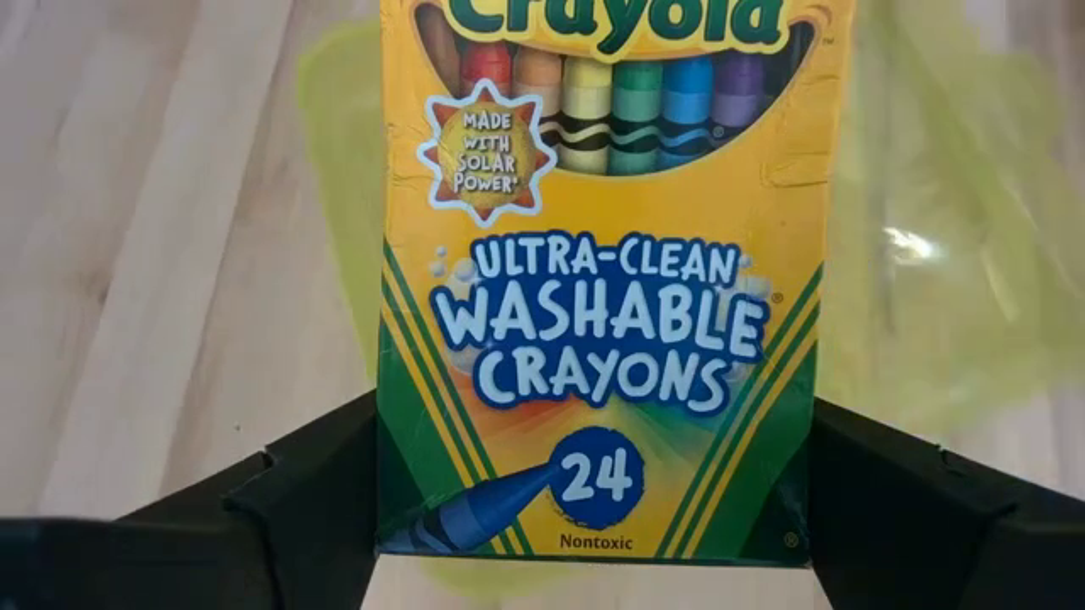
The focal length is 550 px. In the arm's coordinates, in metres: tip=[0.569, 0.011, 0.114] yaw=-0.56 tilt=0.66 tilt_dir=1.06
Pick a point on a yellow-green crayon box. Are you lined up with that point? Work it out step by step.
Yellow-green crayon box: pixel (604, 290)
Going straight down, the gripper lands at: (590, 400)
Gap right in the image: about 0.001 m
Gap up in the image: about 0.014 m
Image right, in the arm's axes = (cos(yaw), sin(yaw)) = (cos(-0.56), sin(-0.56)) = (0.847, -0.531)
Image up, in the arm's axes = (-sin(yaw), cos(yaw)) = (0.531, 0.847)
Move = gap right * image right + gap up * image up = 0.001 * (0.847, -0.531) + 0.014 * (0.531, 0.847) = (0.008, 0.011) m
Target = tip + move = (0.569, 0.011) + (0.008, 0.011) = (0.577, 0.022) m
Length of the move = sqrt(0.008^2 + 0.011^2) = 0.014 m
Lined up (within 0.02 m)? 0.014 < 0.02, so yes
